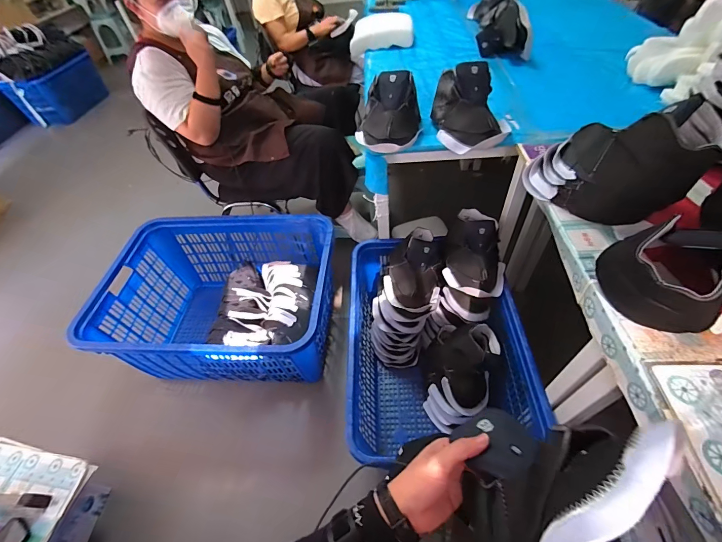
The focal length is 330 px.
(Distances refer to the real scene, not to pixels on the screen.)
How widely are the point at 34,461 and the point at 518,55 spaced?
2139 millimetres

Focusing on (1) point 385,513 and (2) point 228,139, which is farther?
(2) point 228,139

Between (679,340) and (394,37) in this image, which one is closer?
(679,340)

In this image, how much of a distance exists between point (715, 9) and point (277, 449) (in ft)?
5.881

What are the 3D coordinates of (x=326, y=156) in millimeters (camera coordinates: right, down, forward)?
(-132, -437, 1271)

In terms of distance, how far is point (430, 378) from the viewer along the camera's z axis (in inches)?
45.90

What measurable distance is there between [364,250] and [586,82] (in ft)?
3.101

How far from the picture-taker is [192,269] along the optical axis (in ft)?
5.305

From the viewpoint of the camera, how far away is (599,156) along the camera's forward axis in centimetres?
63.7

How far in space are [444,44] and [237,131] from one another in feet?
3.118

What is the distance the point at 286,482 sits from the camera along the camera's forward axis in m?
1.155

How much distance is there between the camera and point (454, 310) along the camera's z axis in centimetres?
112.9

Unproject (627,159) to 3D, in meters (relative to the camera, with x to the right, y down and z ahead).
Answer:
(0.478, -0.199, 0.591)

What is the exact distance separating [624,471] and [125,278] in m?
1.512

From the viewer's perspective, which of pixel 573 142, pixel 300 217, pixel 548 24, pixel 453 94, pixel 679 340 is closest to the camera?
pixel 679 340

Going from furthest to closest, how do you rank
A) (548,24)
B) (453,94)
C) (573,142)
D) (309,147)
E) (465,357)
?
(548,24), (309,147), (465,357), (453,94), (573,142)

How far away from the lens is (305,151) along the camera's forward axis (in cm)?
123.8

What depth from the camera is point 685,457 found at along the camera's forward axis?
1.390 feet

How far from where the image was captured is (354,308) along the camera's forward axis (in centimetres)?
106.0

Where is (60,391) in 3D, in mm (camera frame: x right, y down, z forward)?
(-1417, 567, 1577)

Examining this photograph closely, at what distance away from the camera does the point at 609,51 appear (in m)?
1.240

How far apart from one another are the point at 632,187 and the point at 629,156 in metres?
0.061
